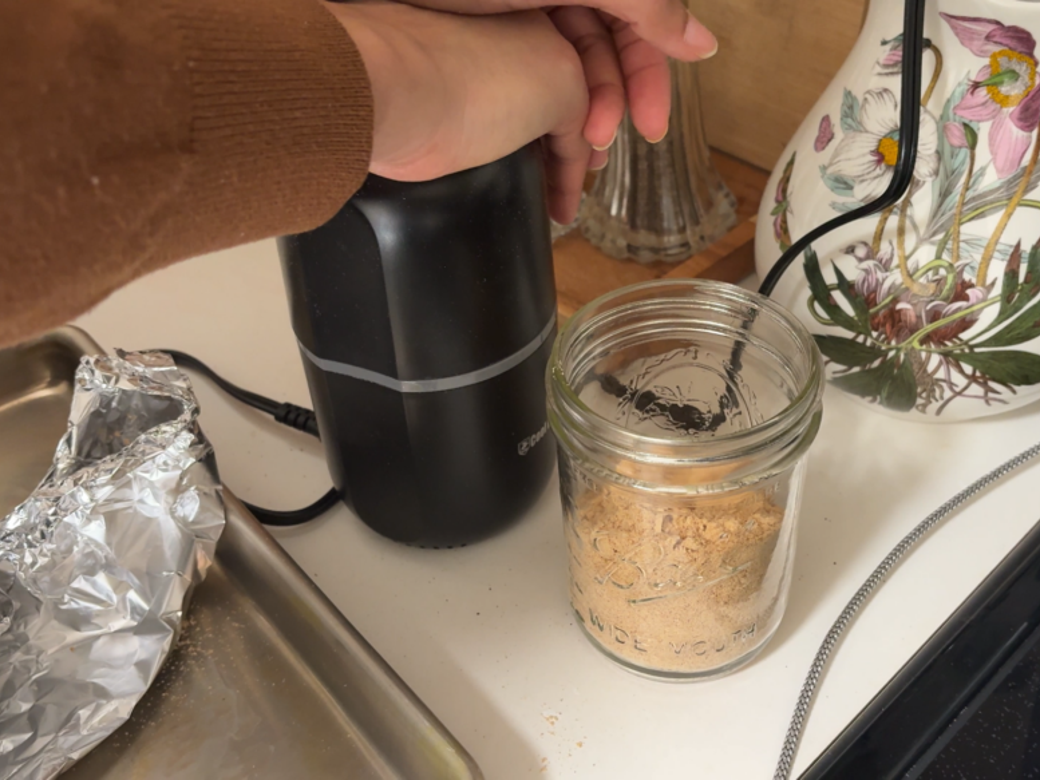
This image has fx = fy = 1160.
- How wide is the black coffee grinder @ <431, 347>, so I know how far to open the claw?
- around 8.7 cm
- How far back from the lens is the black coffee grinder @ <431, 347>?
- around 39.7 cm
